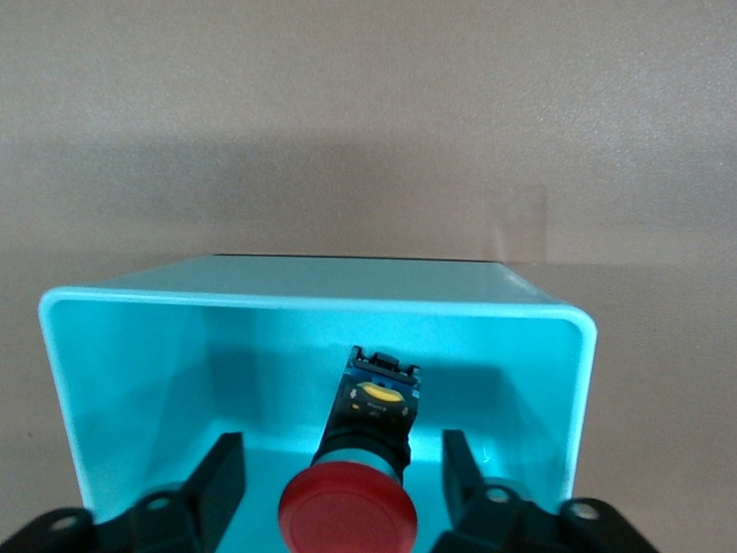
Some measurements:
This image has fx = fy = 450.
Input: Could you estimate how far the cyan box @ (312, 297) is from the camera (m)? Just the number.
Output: 0.114
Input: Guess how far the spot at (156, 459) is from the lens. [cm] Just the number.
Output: 16.7
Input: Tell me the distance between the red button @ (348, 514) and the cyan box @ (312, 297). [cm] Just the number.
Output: 5.7
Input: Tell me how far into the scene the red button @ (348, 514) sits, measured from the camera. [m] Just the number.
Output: 0.116
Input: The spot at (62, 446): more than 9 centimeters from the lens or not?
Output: Yes.
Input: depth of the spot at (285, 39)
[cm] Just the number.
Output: 16.0
